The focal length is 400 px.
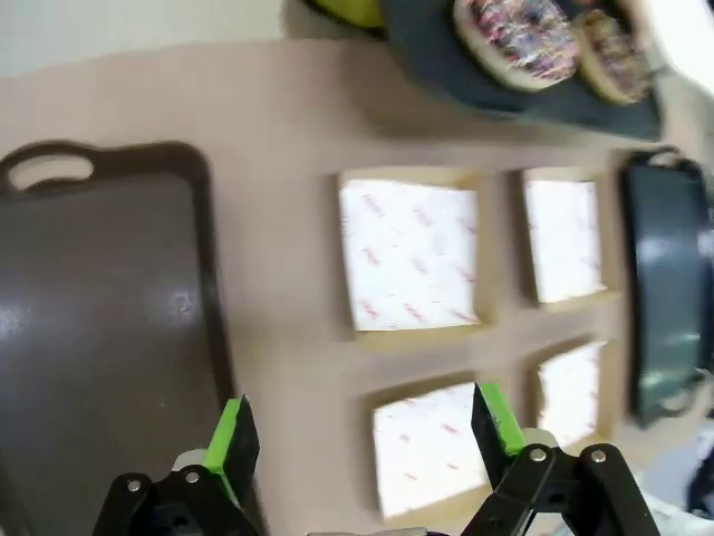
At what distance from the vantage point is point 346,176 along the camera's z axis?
1.114 ft

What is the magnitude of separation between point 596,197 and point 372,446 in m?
0.39

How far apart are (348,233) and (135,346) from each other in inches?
7.87

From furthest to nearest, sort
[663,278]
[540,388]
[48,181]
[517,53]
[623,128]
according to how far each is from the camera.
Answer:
[663,278], [540,388], [623,128], [48,181], [517,53]

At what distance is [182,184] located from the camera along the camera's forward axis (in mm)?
298

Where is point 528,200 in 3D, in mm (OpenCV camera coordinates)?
(180, -76, 392)

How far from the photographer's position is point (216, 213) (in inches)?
12.15

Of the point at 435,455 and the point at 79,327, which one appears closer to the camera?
the point at 79,327

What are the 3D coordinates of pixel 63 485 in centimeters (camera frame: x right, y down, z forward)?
(-26.8, 19.3, 26.1)

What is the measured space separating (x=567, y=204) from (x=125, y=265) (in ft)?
1.46

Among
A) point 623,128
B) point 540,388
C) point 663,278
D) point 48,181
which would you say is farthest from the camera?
point 663,278

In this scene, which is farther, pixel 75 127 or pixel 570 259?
pixel 570 259

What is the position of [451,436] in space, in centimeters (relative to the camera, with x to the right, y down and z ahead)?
(9.4, 16.0, 36.8)

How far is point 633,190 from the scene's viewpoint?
447 mm

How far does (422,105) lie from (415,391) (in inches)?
10.63

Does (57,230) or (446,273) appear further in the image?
(446,273)

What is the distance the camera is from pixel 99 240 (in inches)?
10.93

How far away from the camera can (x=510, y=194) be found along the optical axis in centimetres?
39.0

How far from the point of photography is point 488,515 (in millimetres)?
74

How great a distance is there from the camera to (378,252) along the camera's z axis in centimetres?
34.7

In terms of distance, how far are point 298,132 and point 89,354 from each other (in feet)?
0.84

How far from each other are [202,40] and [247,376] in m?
0.30

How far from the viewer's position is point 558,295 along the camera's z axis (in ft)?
1.33
